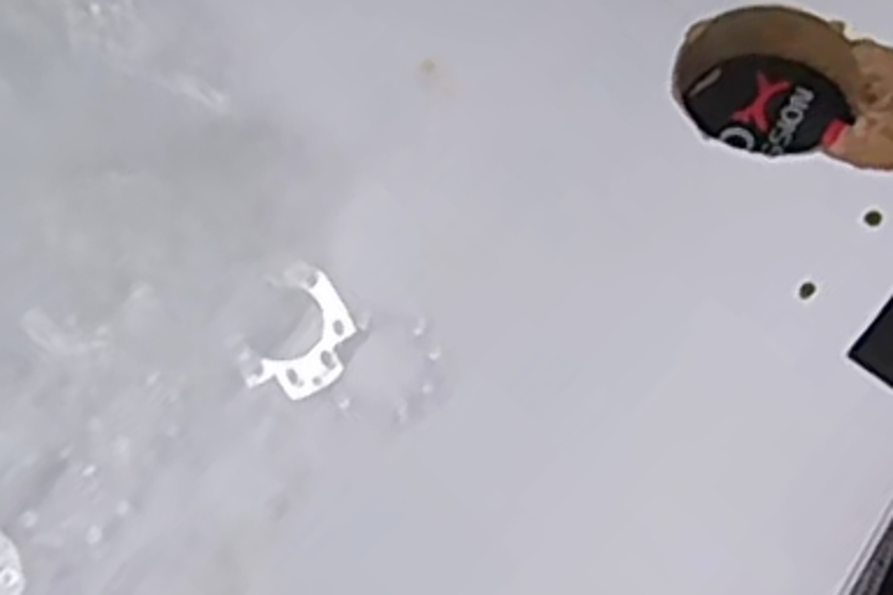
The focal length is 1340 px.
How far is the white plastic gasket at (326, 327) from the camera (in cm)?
37.1
